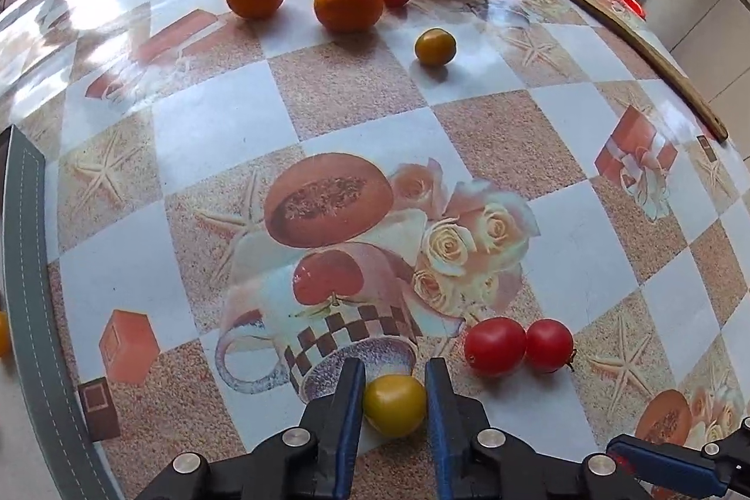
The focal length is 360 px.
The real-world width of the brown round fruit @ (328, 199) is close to 5.3 cm.
